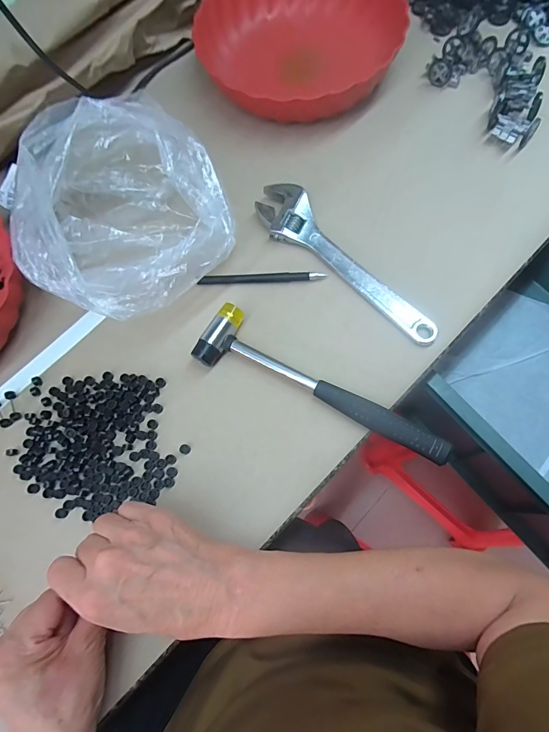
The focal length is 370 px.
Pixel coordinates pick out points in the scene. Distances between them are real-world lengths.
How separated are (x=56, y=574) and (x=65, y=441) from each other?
0.455 ft

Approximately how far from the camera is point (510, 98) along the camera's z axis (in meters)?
0.42

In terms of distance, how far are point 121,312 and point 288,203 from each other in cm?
20.8

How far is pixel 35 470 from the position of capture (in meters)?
0.35

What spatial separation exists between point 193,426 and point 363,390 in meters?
0.16

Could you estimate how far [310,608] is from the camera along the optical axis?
23.5 centimetres

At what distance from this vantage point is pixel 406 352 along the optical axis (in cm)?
35.3

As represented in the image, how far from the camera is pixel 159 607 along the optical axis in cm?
22.9

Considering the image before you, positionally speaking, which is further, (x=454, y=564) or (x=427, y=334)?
(x=427, y=334)

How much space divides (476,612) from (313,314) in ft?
0.93

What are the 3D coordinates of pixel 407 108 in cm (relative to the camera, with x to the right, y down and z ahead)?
(16.2, -30.8, 46.6)

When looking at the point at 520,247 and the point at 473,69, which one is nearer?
the point at 520,247

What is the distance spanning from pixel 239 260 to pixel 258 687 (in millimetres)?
391

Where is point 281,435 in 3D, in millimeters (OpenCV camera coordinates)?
(8, 66, 338)

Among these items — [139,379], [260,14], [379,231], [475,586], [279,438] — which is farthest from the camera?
[260,14]

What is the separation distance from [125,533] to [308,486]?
0.15 m

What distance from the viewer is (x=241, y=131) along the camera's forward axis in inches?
18.63

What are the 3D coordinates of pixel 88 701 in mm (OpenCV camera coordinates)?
(-126, 229, 243)

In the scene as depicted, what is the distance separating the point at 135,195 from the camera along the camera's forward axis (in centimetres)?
43.8

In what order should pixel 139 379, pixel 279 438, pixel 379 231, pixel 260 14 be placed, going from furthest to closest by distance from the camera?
pixel 260 14 > pixel 379 231 > pixel 139 379 > pixel 279 438

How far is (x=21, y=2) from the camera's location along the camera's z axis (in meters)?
0.46

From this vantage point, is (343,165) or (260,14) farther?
(260,14)

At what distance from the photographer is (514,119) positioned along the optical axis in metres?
0.42
